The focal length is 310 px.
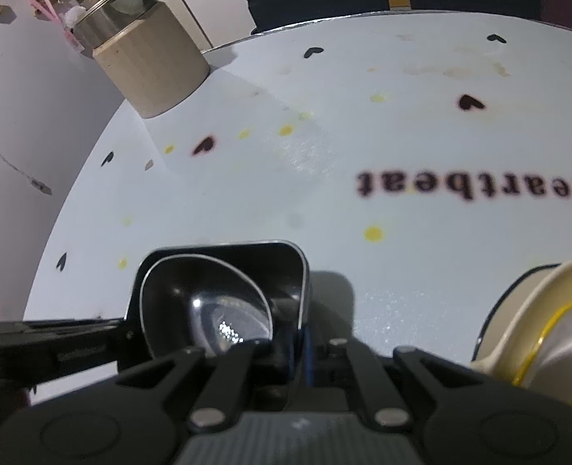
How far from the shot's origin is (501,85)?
0.239 metres

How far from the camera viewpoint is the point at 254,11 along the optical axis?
0.632 metres

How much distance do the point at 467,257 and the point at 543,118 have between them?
18.0 cm

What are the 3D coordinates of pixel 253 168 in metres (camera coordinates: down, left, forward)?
(-0.062, 0.032, 0.293)

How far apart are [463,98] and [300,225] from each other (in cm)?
20.7

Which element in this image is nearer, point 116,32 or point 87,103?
point 116,32

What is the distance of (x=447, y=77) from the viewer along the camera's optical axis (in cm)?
26.9

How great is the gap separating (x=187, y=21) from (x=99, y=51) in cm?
176.8

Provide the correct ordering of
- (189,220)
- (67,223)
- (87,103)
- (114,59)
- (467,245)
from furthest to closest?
(87,103) → (67,223) → (114,59) → (189,220) → (467,245)

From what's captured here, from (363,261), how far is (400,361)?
0.130m

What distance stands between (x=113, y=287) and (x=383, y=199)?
0.923ft

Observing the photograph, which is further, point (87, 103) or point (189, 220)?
point (87, 103)

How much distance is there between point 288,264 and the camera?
17.2cm

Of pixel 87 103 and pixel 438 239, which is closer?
pixel 438 239

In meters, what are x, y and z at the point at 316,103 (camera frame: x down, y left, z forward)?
(-0.140, -0.031, 0.312)

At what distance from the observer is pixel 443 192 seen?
0.209 meters

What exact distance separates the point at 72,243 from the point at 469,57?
0.579 metres

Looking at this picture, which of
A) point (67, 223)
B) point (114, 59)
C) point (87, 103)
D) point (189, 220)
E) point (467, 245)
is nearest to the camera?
point (467, 245)

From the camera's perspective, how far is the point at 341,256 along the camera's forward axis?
214mm

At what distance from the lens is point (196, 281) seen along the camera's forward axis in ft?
0.608

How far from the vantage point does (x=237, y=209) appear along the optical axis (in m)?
0.274

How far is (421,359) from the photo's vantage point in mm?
77

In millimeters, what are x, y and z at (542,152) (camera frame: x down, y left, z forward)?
(-75, -216, 190)
